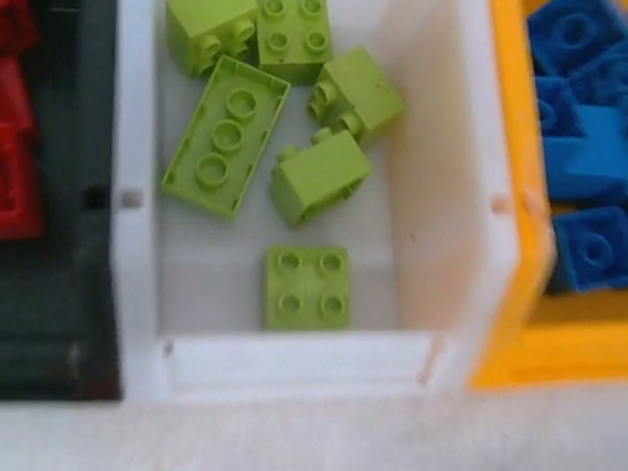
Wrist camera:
<question>Determine the distance from the white bin at pixel (287, 360) to the orange-yellow bin at pixel (517, 297).</question>
<answer>Roughly 7.7 cm.</answer>
<question>please estimate depth for pixel (144, 165)</question>
<answer>The depth is 16.8 cm.</answer>
<question>Estimate depth: the black bin at pixel (96, 223).</question>
<answer>The depth is 16.0 cm.</answer>
